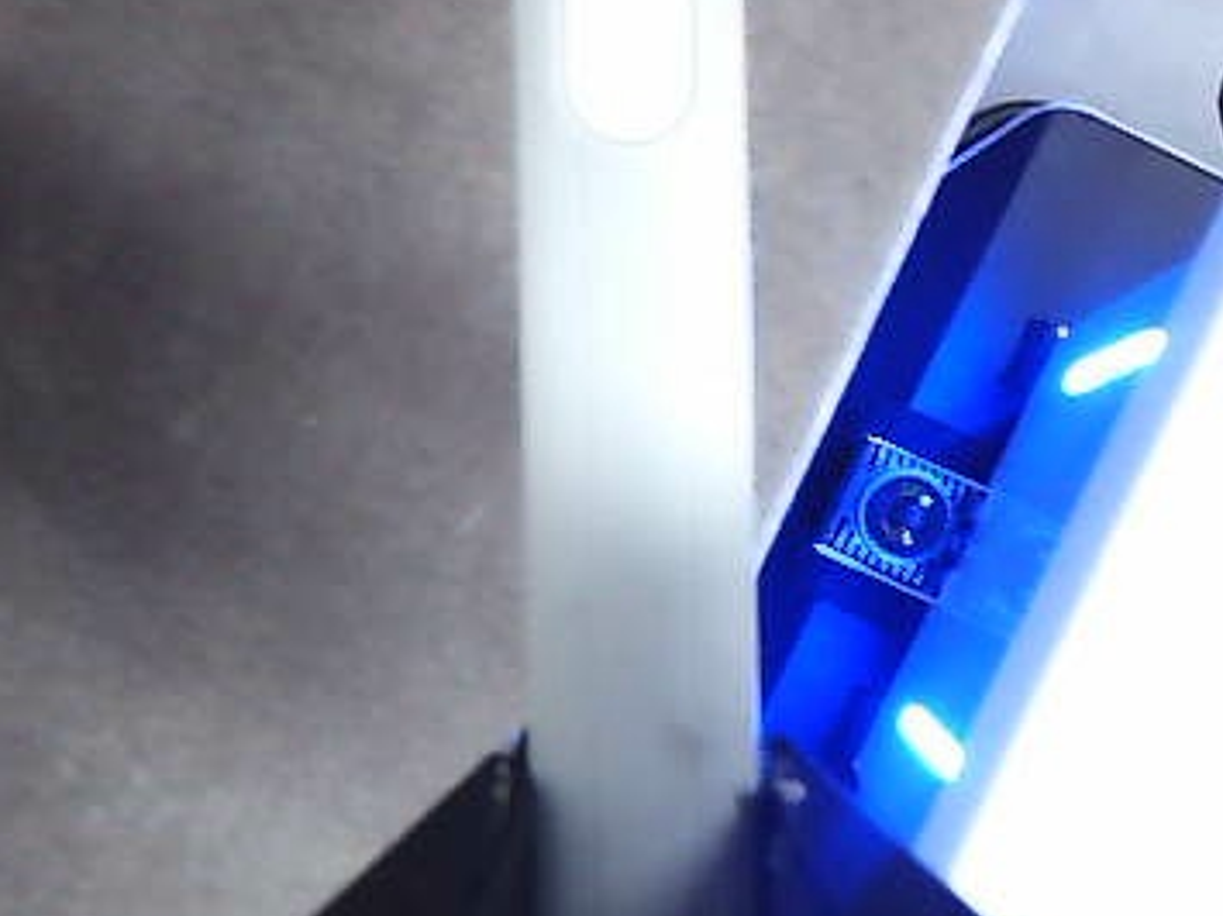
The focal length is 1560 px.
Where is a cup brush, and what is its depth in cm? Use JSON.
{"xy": [625, 342], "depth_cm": 11.6}
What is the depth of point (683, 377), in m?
0.116
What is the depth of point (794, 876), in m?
0.106
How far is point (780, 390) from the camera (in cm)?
24.8
